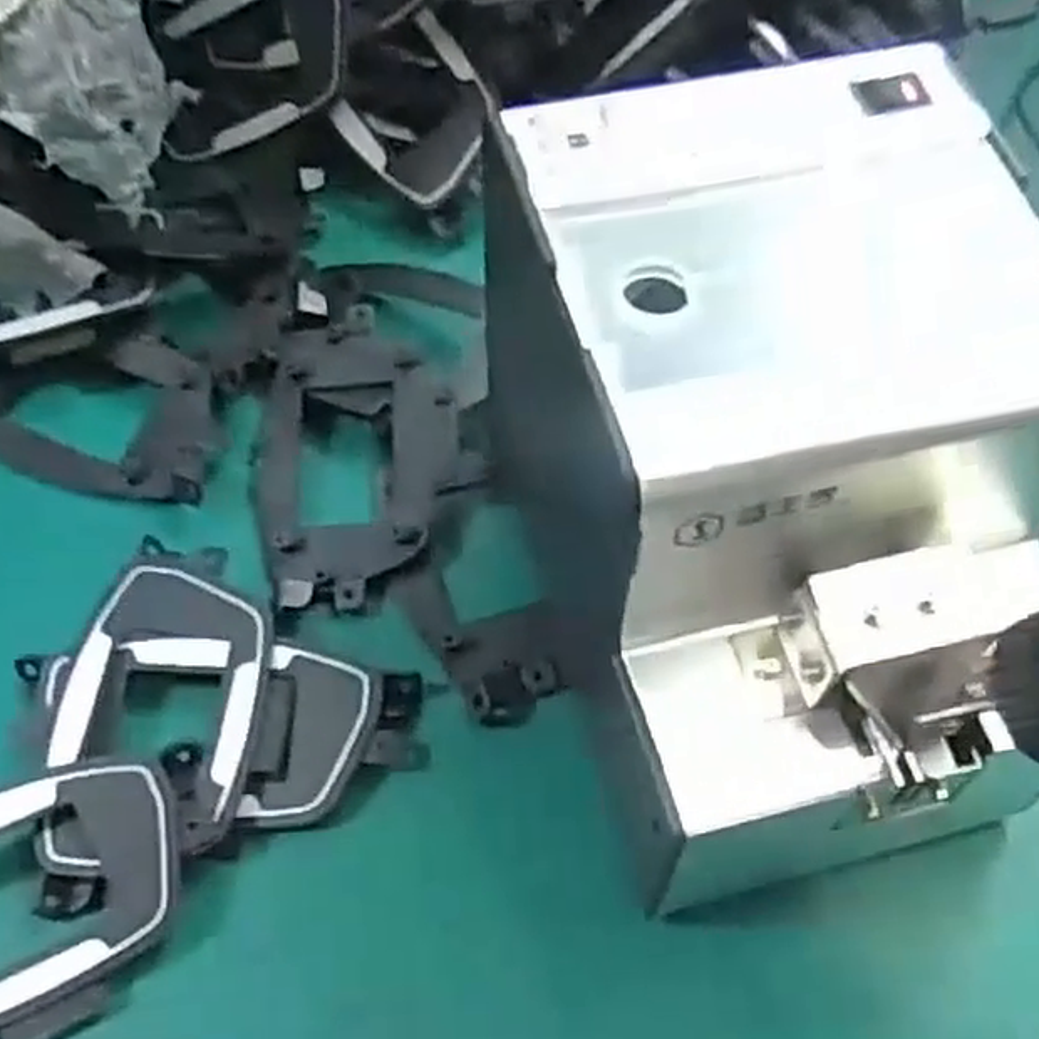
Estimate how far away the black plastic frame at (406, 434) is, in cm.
40.3
